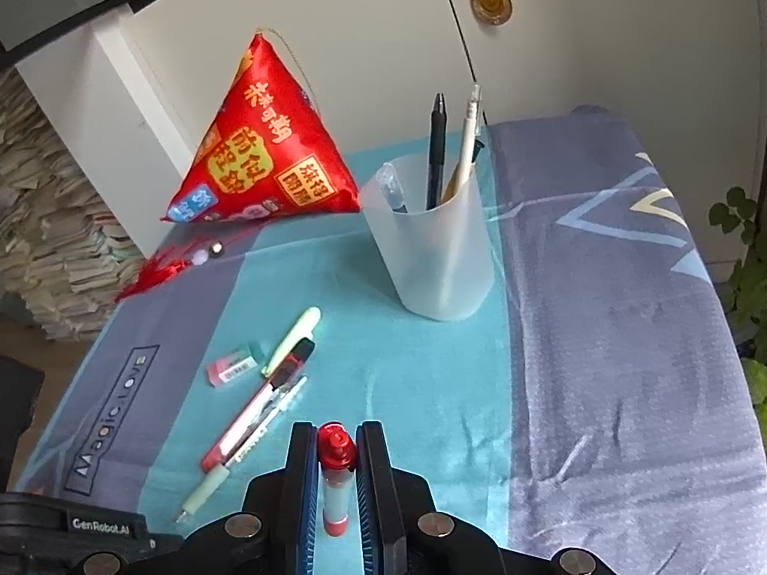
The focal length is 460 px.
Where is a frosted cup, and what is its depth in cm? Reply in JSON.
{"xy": [436, 254], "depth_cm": 27.4}
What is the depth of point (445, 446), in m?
0.25
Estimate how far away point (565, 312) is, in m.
0.28
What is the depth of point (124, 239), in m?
1.13
